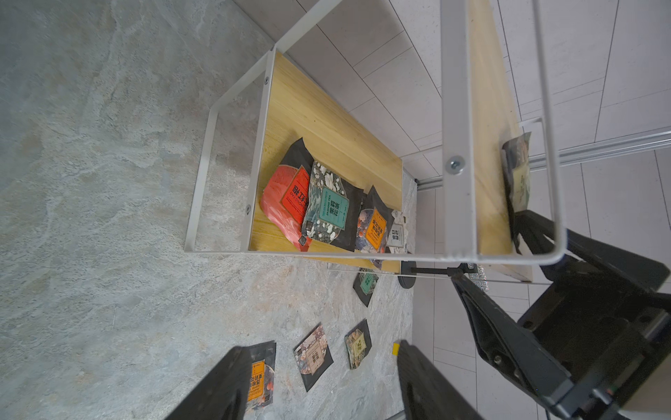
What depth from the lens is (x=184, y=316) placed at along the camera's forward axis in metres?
0.304

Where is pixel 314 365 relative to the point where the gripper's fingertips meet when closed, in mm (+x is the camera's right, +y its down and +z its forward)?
(-22, 212, 358)

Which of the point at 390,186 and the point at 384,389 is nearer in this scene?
the point at 390,186

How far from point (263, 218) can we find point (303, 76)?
0.163 metres

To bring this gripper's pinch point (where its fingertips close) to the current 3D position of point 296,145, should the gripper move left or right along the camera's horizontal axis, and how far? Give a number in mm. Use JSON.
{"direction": "left", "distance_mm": 30}

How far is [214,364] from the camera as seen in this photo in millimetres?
327

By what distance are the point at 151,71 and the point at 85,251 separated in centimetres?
21.8

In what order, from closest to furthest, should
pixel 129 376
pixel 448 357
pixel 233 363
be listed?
pixel 233 363
pixel 129 376
pixel 448 357

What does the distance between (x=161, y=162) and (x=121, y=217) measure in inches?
3.03

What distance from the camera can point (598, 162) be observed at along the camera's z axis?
615 millimetres

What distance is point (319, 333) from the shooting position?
1.532 feet

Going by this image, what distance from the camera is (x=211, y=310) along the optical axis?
0.329m

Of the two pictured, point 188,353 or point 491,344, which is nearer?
point 491,344

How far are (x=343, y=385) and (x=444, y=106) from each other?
556 millimetres

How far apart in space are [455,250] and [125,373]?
353mm

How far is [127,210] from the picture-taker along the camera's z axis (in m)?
0.271

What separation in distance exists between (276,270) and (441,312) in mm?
631

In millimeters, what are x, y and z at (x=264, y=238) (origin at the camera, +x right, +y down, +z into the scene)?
(-57, 15, 216)

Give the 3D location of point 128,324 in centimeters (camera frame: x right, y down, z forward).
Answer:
(-22.3, 10.9, 26.5)

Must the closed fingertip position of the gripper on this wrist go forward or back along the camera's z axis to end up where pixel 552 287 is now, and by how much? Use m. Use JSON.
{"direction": "forward", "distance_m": 0.100}

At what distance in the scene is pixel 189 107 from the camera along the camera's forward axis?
32.8 cm

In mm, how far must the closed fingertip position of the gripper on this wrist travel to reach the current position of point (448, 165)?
90

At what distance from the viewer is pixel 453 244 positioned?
9.4cm

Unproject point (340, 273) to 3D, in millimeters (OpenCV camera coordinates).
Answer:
(33, 112, 530)

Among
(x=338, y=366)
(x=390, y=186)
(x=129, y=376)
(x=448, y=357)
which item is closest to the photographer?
(x=129, y=376)

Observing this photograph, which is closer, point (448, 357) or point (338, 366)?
point (338, 366)

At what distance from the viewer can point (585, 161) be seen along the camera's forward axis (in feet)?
2.068
